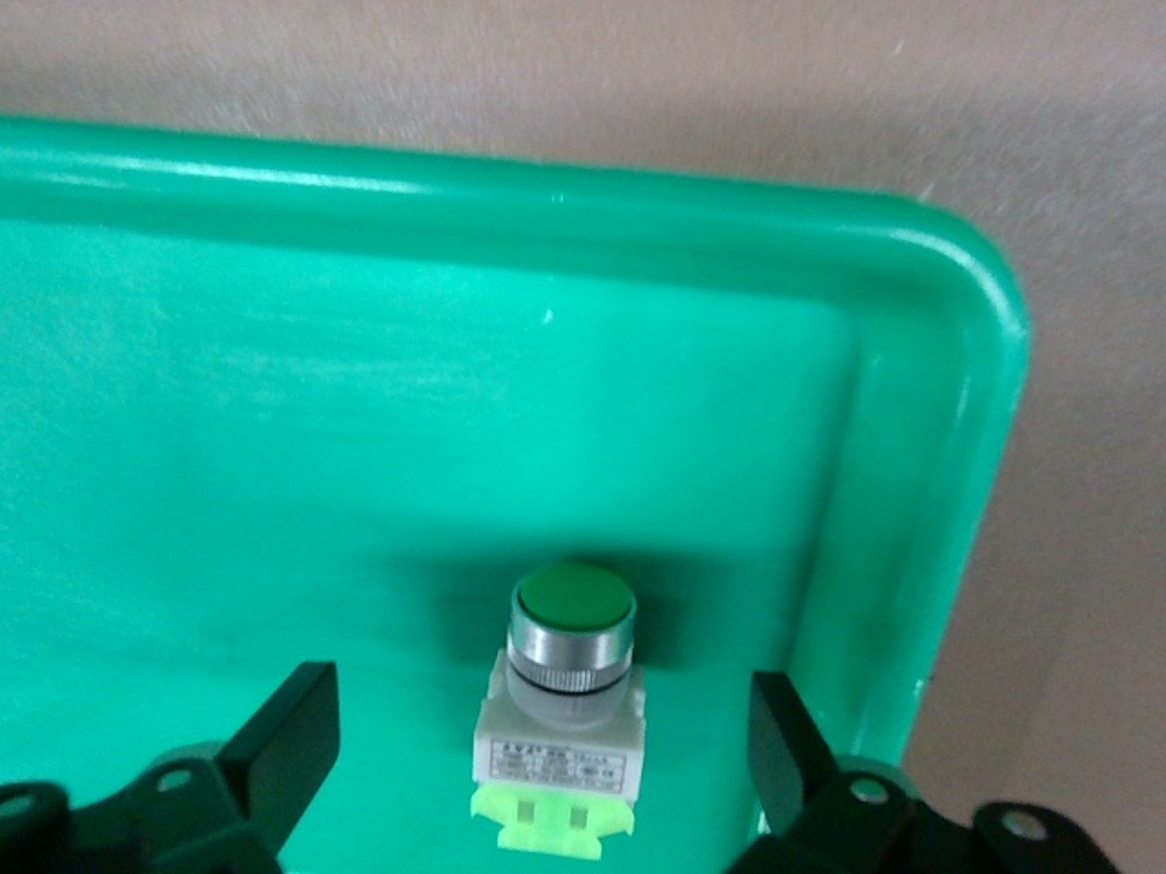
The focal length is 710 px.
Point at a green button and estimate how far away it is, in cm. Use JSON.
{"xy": [569, 596], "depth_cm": 15.2}
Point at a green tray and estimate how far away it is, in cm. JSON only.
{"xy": [325, 390], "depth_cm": 15.6}
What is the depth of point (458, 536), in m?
0.167
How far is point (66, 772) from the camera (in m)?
0.205
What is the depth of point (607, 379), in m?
0.150
